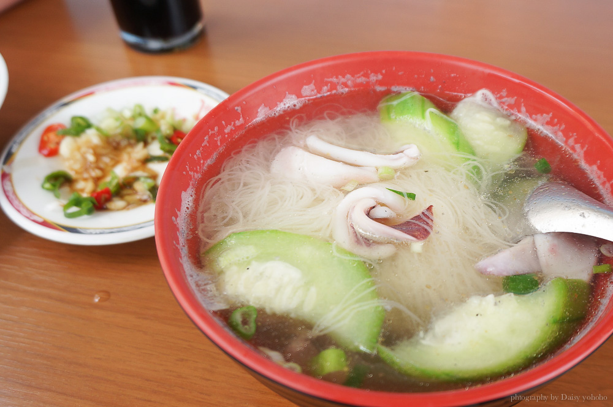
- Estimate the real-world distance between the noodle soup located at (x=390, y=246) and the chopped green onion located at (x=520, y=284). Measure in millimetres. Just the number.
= 49
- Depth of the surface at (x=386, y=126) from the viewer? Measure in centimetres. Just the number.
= 30.2
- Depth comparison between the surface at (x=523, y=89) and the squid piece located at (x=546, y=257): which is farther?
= surface at (x=523, y=89)
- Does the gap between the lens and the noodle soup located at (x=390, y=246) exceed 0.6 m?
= no
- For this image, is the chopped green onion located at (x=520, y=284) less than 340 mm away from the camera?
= yes
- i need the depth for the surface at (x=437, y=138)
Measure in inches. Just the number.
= 11.3
